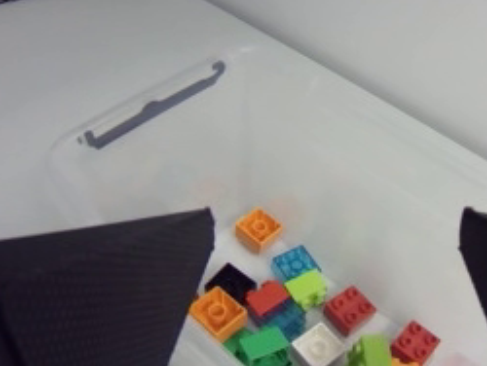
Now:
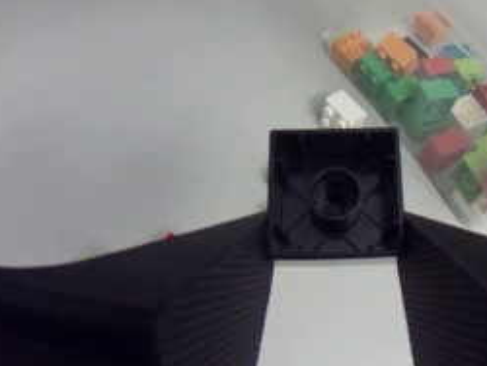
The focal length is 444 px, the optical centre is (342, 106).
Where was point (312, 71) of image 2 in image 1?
hidden
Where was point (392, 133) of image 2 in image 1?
moved
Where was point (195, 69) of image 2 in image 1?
hidden
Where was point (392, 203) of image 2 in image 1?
on the gripper
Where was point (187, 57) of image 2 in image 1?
hidden
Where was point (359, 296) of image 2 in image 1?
out of view
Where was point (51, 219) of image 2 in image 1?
out of view
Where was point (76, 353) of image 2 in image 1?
on the gripper
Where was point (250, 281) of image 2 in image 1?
on the gripper
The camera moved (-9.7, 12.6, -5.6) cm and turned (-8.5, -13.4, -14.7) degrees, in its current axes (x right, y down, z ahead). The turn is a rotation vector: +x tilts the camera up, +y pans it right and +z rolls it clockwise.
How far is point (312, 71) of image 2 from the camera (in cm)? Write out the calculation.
In image 1: hidden, so can't triangulate
Estimated depth ≈ 42.4 cm
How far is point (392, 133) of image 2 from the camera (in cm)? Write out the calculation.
In image 1: it moved, so can't triangulate
Estimated depth ≈ 10.6 cm
